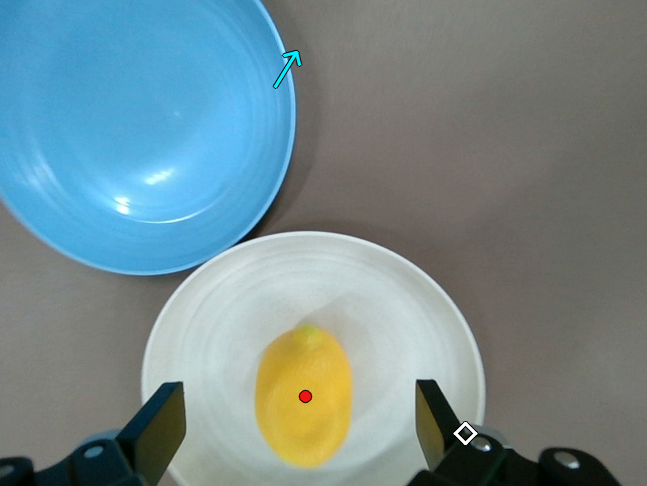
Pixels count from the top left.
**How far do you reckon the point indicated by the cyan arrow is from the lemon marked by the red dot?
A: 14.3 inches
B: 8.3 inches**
B: 8.3 inches

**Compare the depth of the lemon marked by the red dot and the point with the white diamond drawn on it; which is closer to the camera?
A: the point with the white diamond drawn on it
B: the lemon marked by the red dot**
A: the point with the white diamond drawn on it

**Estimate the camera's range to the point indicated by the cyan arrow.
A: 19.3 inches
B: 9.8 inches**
B: 9.8 inches

